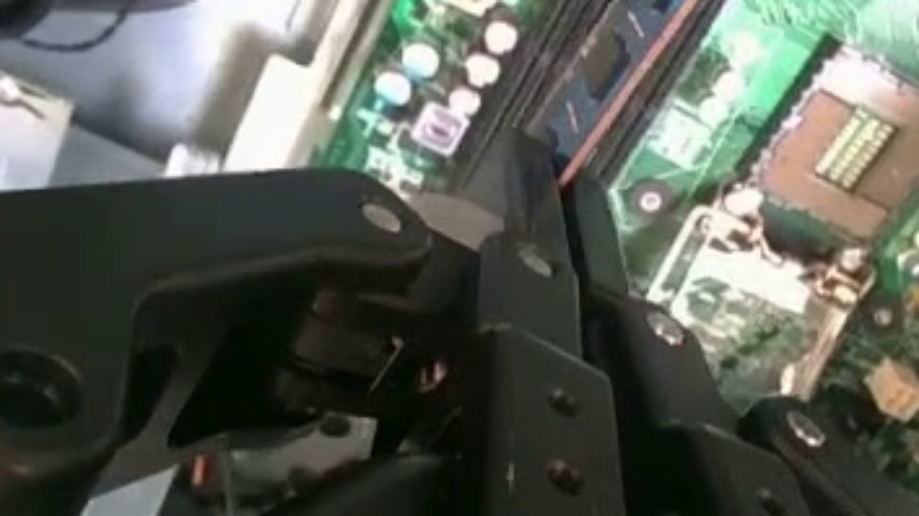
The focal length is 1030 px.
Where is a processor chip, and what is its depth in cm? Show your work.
Pixel: (863, 138)
Opposite edges: (816, 216), (900, 82)
Size in the image = √((900 - 816)² + (216 - 82)²) = 158 px
Physical size ≈ 3.9 cm
Distance = focal length · physical size / size in the image = 1030 · 3.9 / 158 = 25.4 cm
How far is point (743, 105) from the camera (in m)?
0.253
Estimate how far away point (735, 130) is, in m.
0.256
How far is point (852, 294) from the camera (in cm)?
27.3
